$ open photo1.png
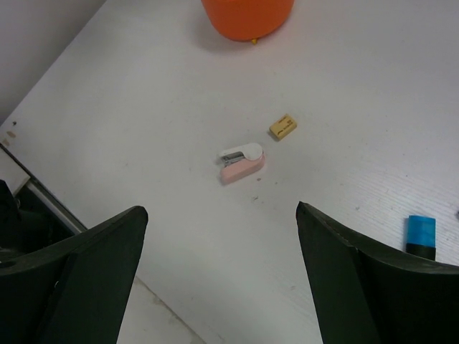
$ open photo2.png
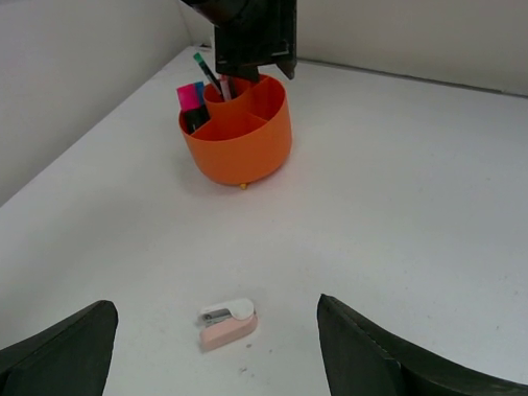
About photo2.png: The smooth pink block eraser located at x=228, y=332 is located 29.2 centimetres from the end effector's fingertips.
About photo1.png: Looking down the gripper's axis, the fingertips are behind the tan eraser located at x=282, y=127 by 22.0 centimetres.
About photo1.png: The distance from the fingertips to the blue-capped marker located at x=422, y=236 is 26.5 centimetres.
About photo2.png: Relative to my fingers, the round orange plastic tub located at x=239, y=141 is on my right.
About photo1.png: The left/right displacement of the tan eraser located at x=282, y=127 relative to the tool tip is 7.8 centimetres to the right.
